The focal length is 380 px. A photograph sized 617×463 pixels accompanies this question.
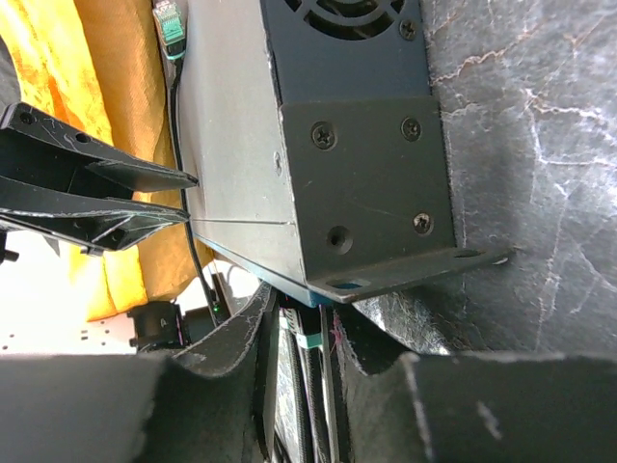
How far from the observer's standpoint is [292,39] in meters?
0.084

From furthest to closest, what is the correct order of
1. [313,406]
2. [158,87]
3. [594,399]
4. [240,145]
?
[158,87] → [313,406] → [240,145] → [594,399]

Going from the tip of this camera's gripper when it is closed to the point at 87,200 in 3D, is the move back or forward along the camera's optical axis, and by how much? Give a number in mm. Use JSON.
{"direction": "forward", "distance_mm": 103}

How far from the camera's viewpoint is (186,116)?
28.2 centimetres

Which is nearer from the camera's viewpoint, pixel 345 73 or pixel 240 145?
pixel 345 73

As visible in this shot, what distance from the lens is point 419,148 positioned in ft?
0.312

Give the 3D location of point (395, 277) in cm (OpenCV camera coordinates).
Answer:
(1.9, 1.0, 8.1)

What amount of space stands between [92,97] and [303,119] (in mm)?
393

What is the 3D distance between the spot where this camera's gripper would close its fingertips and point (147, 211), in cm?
15.7

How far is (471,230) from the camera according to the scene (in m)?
0.095

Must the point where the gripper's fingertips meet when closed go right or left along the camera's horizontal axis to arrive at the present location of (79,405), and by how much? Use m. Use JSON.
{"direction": "left", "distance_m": 0.017}

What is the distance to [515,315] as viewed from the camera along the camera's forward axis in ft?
0.286

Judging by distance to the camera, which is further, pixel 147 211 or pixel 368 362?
pixel 147 211

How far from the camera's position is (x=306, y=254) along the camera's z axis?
8.6 cm

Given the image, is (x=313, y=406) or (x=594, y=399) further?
(x=313, y=406)

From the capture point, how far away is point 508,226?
0.085 m

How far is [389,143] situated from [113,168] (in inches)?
9.74

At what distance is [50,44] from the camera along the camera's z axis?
359 mm

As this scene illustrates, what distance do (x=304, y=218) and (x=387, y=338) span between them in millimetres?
33

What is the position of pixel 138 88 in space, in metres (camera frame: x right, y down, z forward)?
(-0.190, -0.163, 0.423)

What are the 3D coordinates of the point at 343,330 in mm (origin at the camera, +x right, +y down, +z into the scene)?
(9, 24, 92)

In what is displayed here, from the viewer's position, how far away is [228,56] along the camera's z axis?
0.393ft

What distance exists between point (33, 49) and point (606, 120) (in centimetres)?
46.1

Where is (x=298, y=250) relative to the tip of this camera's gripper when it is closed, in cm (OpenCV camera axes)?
(0.0, -1.7, -6.2)

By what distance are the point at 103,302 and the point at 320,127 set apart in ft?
1.863

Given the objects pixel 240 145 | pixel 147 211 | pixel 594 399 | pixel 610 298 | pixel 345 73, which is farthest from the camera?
pixel 147 211

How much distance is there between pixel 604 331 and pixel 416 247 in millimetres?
41
